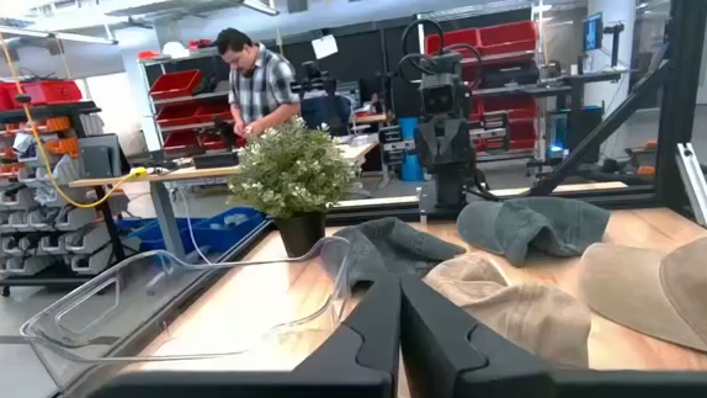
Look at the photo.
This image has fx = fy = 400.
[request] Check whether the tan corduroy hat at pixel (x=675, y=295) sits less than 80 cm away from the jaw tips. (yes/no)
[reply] Yes.
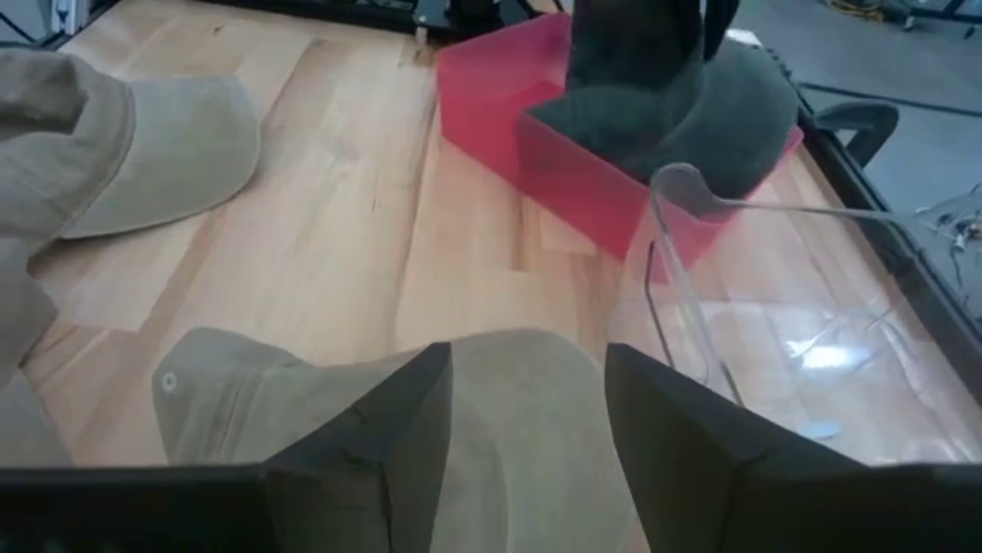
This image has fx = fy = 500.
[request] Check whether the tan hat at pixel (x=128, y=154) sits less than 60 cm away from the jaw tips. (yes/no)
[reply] Yes.
